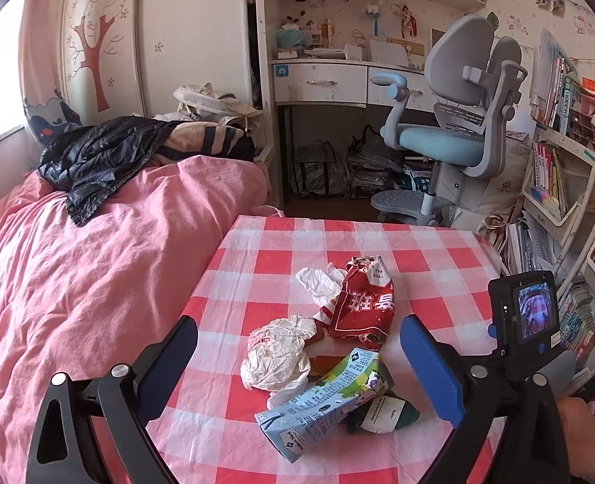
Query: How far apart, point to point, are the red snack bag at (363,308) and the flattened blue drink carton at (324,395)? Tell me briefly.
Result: Roughly 13.5 cm.
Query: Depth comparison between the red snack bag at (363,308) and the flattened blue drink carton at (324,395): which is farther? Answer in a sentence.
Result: I think the red snack bag.
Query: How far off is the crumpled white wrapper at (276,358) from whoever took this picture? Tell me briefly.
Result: Close to 22.0 cm.
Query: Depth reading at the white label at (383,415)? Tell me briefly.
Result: Estimated at 18.0 cm.
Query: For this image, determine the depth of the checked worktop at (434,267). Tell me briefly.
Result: Roughly 37.3 cm.
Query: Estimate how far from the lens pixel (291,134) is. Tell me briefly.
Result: Somewhere near 157.5 cm.
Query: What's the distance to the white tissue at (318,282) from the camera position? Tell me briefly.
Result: Somewhere near 34.3 cm.
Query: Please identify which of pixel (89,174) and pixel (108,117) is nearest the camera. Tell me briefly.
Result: Going with pixel (89,174).
